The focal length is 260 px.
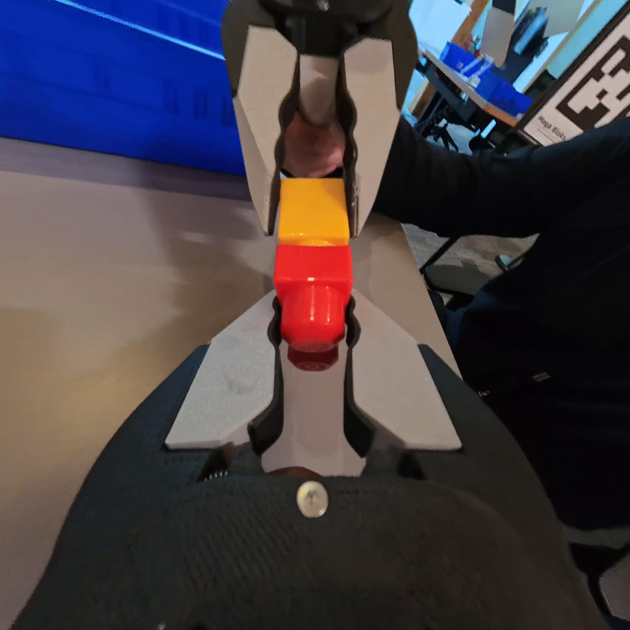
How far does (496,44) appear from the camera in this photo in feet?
5.60

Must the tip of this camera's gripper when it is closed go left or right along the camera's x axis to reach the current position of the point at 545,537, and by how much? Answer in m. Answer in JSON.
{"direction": "right", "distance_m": 0.042}

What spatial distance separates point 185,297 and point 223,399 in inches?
5.82

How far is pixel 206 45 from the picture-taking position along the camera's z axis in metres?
0.34

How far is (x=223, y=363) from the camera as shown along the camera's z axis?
0.282 feet

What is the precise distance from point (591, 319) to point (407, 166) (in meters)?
0.27

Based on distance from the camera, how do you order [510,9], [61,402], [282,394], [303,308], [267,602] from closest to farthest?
[267,602], [282,394], [303,308], [61,402], [510,9]

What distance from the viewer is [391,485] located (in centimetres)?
5.2

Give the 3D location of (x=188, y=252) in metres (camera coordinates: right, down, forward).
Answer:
(-0.106, -0.052, 0.221)

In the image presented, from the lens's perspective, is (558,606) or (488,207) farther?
(488,207)

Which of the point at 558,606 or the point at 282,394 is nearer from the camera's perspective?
the point at 558,606

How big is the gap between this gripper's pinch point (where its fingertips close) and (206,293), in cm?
10.0

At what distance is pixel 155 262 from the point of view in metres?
0.20

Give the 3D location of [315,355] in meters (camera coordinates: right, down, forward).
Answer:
(0.000, 0.018, 0.119)

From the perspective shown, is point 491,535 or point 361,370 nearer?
point 491,535

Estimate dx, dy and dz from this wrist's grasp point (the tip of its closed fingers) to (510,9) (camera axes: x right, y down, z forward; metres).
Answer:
(1.139, -1.765, 1.388)

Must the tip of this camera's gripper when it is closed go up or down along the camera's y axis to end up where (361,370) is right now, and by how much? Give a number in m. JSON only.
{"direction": "down", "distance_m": 0.032}

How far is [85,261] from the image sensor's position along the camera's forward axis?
186 mm

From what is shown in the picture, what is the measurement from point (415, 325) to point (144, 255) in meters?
0.25

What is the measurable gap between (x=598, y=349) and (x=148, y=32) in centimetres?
49.7

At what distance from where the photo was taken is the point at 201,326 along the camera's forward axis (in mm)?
190

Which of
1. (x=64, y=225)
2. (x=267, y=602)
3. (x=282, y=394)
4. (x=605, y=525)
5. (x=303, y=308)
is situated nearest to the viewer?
(x=267, y=602)

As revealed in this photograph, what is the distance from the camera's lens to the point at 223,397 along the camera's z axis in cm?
7.4

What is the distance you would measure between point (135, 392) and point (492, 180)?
1.441ft

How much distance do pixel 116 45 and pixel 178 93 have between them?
4.3 cm

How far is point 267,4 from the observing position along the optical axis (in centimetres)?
12.9

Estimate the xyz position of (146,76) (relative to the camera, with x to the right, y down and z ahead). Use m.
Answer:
(-0.131, -0.185, 0.205)
